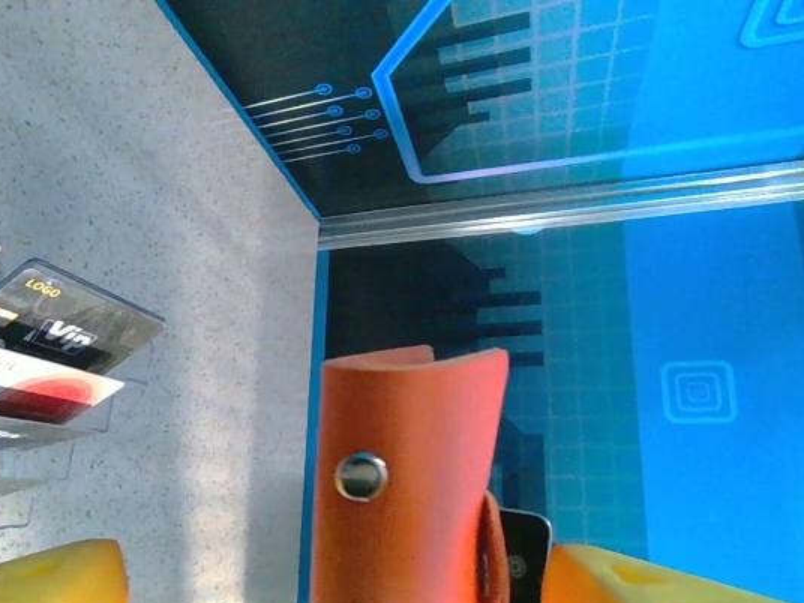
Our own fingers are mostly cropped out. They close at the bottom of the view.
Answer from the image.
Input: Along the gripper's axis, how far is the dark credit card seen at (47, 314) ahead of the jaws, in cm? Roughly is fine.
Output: 15 centimetres along the approach axis.
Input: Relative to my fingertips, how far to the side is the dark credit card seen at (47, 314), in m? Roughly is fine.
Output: Looks like 0.12 metres left.
